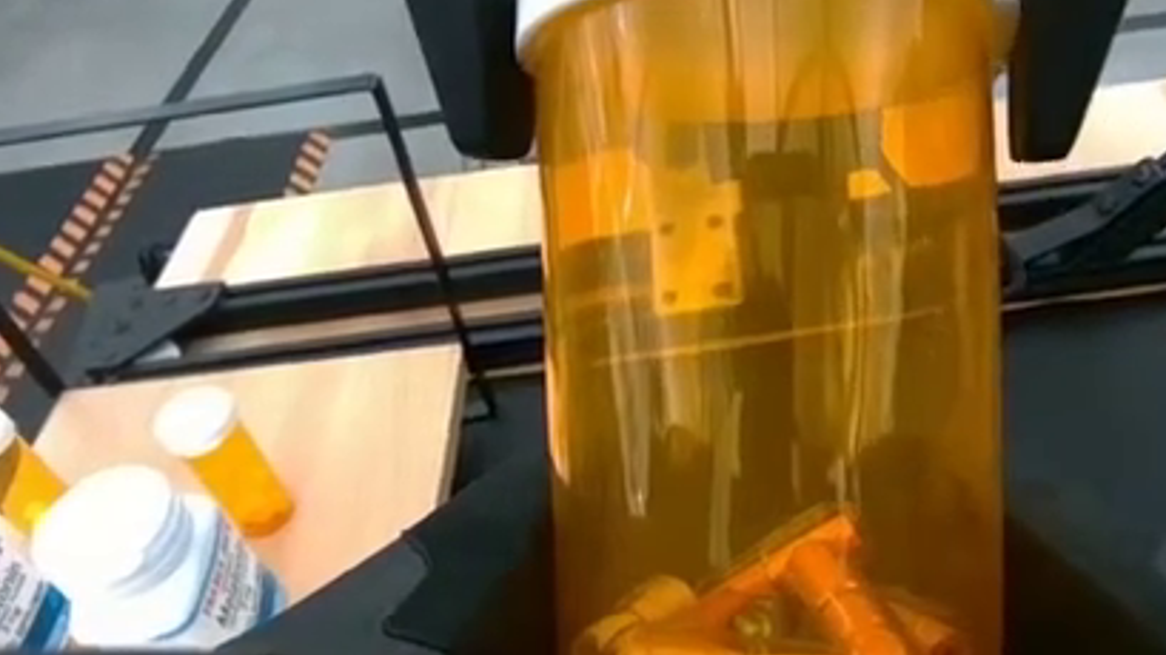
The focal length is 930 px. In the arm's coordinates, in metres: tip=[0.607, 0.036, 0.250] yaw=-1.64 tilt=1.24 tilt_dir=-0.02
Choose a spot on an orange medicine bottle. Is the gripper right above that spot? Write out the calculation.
Orange medicine bottle: at (771, 368)
Going straight down, the gripper lands at: (748, 477)
Offset right in the picture ≈ 0.004 m
Offset up in the picture ≈ -0.023 m (as if seen from straight overhead; perspective puts the point's pixel above the landing spot)
Picture right, in the arm's axes = (cos(yaw), sin(yaw)) = (cos(-1.64), sin(-1.64)) = (-0.069, -0.998)
Picture up, in the arm's axes = (-sin(yaw), cos(yaw)) = (0.998, -0.069)
Move = offset right × picture right + offset up × picture up = 0.004 × (-0.069, -0.998) + (-0.023) × (0.998, -0.069) = (-0.023, -0.002) m
New position = tip + move = (0.607, 0.036) + (-0.023, -0.002) = (0.584, 0.034) m
Length of the move = √((-0.023)² + (-0.002)²) = 0.023 m
Lined up (within 0.02 m)? 0.023 ≥ 0.02, so no
